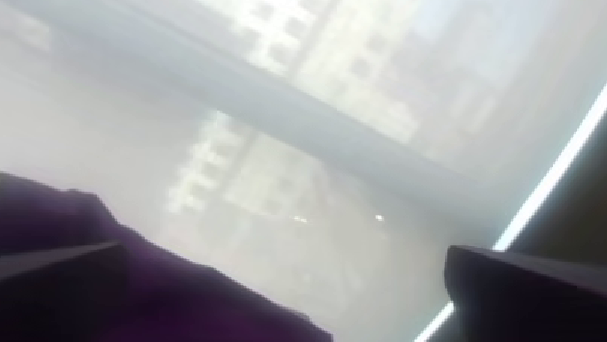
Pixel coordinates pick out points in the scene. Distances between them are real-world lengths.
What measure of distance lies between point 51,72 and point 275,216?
34.9 centimetres

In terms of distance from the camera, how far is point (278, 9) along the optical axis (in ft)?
1.91

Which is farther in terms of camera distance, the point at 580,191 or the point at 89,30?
the point at 580,191

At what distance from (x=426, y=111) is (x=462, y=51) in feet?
0.30

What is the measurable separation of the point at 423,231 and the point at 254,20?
383 mm

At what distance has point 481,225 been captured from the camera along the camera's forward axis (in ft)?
2.44

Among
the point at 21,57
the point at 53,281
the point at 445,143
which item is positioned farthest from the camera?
the point at 445,143

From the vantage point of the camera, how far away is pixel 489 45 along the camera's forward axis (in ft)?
2.03

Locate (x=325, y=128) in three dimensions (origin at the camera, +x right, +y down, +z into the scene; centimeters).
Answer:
(2.8, -5.4, 65.1)

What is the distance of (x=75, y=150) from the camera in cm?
62.1

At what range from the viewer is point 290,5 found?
0.58 metres

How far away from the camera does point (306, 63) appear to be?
24.18 inches

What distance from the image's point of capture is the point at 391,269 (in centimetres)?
75.8

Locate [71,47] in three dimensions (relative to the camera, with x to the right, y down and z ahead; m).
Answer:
(-0.284, -0.147, 0.571)

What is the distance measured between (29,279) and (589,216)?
829mm

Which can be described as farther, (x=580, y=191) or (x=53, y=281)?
(x=580, y=191)

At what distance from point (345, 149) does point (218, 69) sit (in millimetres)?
192

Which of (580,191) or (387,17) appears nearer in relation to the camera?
(387,17)

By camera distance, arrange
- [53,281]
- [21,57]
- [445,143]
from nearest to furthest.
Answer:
[53,281], [21,57], [445,143]

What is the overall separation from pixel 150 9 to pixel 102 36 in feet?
0.22

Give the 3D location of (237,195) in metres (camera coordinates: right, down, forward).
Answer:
(-0.087, 0.033, 0.677)

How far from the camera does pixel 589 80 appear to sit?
2.131 ft

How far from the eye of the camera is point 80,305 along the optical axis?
0.08m
